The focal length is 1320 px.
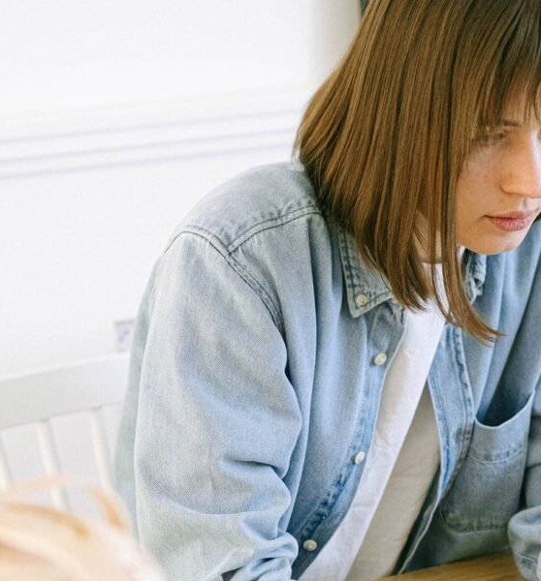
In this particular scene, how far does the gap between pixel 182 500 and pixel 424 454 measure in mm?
357

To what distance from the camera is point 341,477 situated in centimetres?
128

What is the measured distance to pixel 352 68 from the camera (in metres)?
1.22

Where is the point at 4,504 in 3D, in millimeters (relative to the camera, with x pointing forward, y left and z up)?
(545, 111, -89)

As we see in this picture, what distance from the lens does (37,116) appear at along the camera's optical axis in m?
1.98

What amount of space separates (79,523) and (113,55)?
1.58 meters

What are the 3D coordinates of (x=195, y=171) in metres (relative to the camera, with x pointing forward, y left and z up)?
(2.11, 0.12, 0.19)

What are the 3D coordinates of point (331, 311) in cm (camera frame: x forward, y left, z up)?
(122, -6, -2)

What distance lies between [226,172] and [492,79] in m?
1.04

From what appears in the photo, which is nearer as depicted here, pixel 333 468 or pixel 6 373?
pixel 333 468

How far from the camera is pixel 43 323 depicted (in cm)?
202

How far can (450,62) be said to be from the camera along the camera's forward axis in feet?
3.72

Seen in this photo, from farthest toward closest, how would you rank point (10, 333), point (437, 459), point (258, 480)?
point (10, 333) > point (437, 459) > point (258, 480)

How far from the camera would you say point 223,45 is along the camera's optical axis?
6.95ft

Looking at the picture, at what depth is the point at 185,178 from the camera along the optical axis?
82.6 inches

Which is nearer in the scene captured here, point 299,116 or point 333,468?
point 333,468

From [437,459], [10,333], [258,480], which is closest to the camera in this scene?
[258,480]

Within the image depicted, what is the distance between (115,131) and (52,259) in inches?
8.5

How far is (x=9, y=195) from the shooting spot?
77.8 inches

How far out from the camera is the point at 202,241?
46.5 inches

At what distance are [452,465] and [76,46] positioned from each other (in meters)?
0.97

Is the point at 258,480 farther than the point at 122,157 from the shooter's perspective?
No

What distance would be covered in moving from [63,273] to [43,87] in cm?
28
